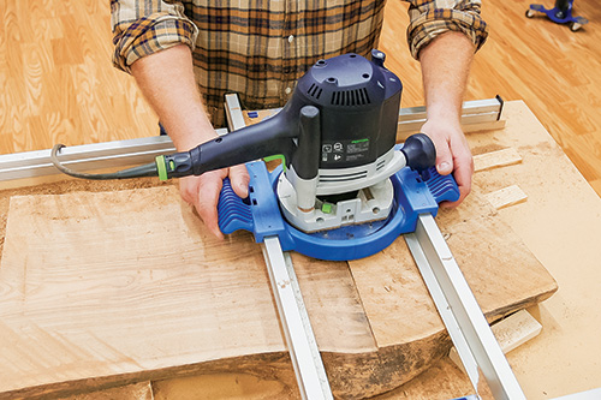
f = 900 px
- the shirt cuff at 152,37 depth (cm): 148.3
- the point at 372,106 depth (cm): 124.2
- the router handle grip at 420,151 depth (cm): 141.1
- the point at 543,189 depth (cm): 158.3
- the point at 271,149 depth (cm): 129.4
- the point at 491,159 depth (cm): 161.9
